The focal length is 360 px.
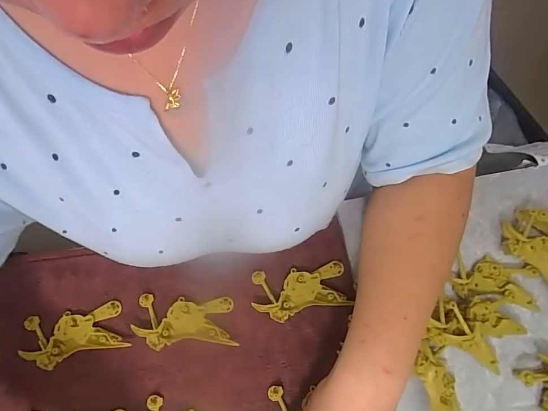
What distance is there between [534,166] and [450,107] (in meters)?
0.255

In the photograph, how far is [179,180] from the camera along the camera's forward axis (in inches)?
9.99

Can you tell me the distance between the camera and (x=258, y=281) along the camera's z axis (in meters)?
0.382

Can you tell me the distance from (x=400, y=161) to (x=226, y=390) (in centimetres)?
27.4

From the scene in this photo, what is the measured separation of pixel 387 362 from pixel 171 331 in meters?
0.208

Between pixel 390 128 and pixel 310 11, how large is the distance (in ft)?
0.388

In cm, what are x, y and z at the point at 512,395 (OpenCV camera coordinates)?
(24.4, 19.7, 37.7)

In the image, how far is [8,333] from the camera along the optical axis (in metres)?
0.349

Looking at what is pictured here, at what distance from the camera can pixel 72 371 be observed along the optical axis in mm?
350

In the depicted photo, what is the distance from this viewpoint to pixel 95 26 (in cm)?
19.2

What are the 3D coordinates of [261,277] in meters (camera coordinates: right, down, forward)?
(-0.014, 0.078, 0.382)

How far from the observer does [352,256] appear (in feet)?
1.339

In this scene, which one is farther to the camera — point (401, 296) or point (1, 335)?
point (1, 335)

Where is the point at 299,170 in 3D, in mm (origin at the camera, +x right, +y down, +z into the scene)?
(18, -25, 267)

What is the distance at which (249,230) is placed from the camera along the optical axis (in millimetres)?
302

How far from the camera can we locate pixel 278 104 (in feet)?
0.752

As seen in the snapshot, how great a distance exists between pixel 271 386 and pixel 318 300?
9.9cm

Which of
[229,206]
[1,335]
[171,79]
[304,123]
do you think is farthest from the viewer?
[1,335]

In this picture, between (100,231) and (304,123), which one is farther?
(100,231)

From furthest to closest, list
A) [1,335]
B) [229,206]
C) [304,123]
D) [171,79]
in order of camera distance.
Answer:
[1,335], [229,206], [304,123], [171,79]

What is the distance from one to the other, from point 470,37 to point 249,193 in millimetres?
180

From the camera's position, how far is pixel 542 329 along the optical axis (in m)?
0.400

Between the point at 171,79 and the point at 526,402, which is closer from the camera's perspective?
the point at 171,79
